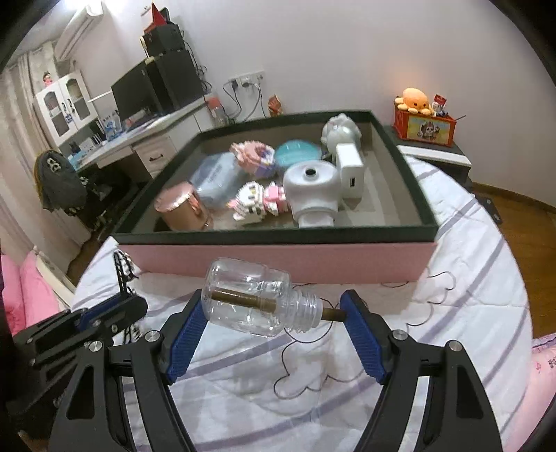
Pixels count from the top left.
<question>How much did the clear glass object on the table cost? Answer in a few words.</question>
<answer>Can't tell from the photo.</answer>
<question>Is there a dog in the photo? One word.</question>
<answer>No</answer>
<question>Find the real distance, not the image one, between the spot located at column 295, row 153 and the spot at column 266, row 275.</question>
<answer>roughly 18.0 centimeters</answer>
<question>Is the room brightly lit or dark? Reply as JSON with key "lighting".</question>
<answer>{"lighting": "bright"}</answer>
